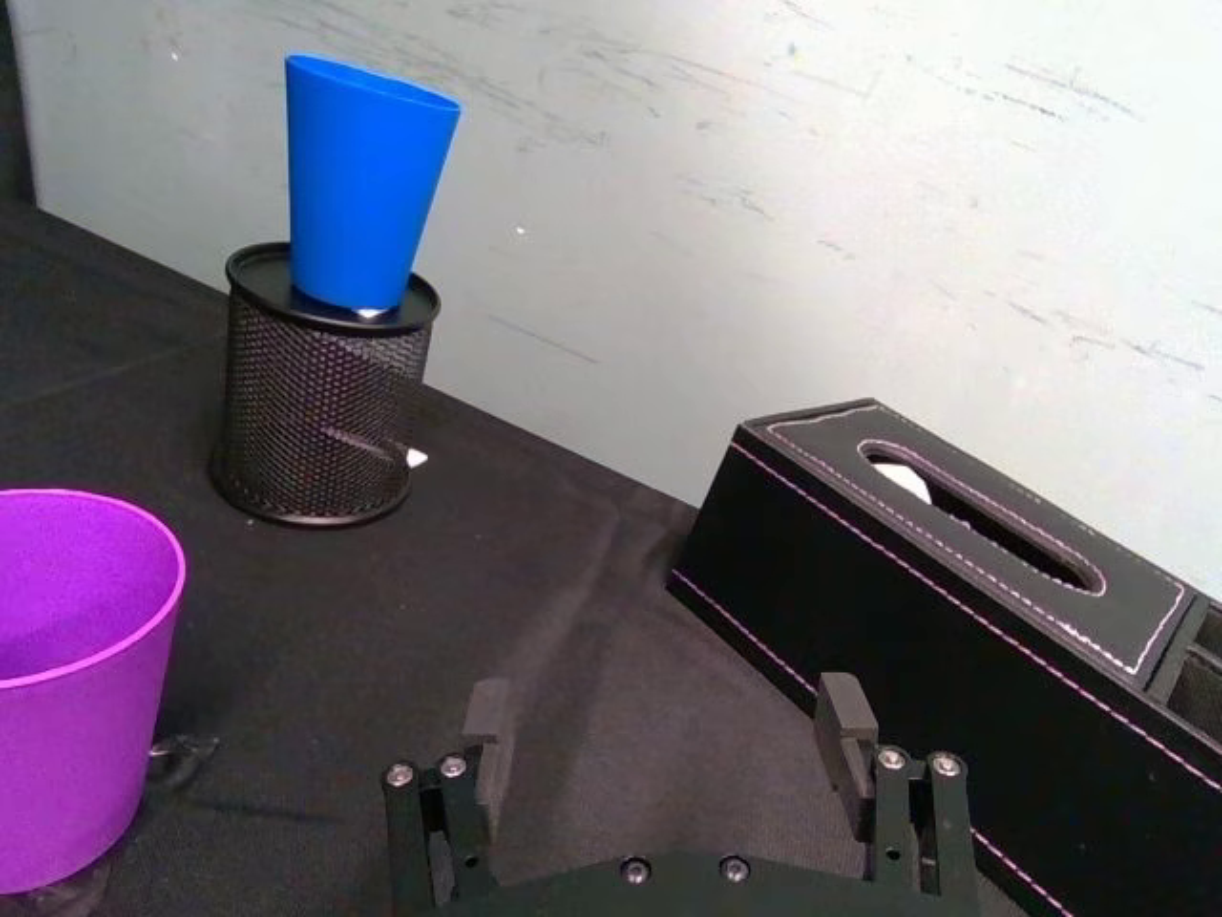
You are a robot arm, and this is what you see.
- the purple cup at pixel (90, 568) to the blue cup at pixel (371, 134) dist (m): 0.163
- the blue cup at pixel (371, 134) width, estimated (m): 0.051
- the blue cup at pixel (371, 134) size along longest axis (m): 0.092
